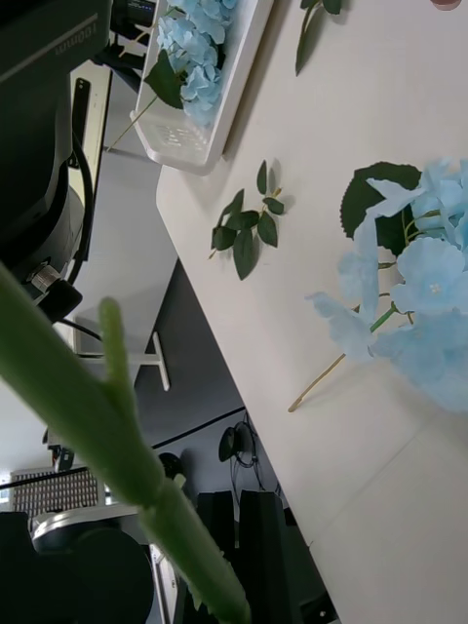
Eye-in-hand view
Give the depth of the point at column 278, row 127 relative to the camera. Depth: 20.0 in.
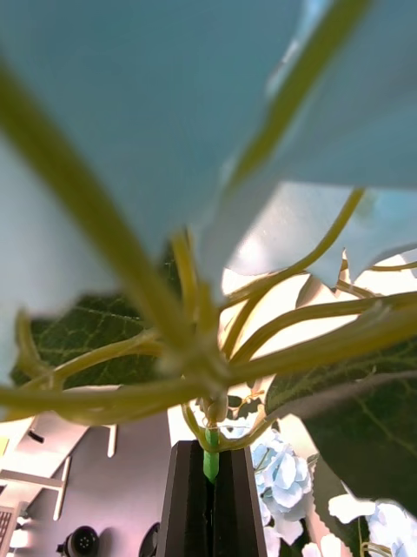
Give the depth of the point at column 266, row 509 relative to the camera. Depth: 14.7 in.
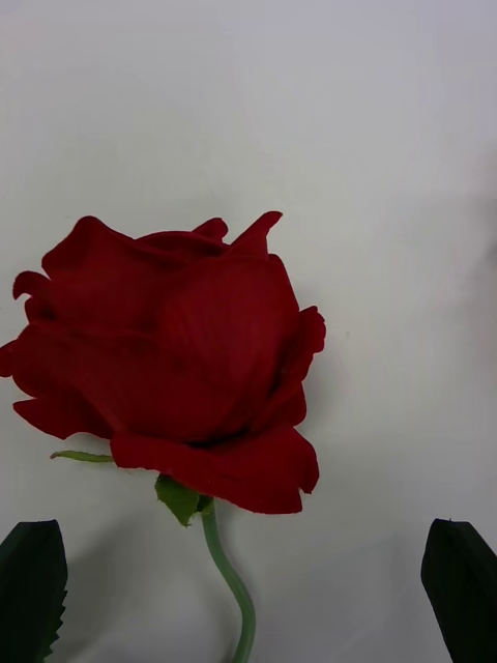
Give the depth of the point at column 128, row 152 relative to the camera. Depth: 6.6 in.
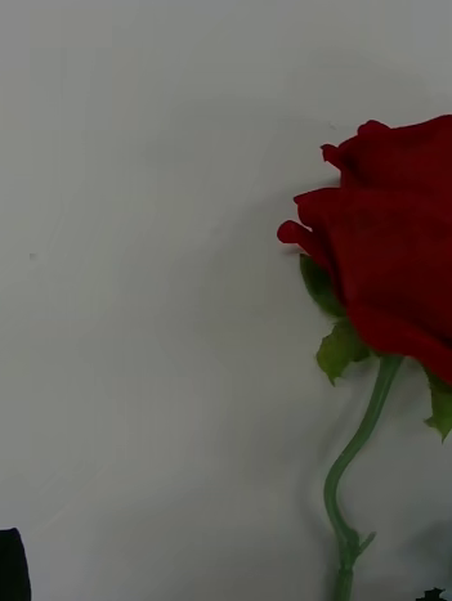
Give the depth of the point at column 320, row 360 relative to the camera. Depth: 6.3 in.
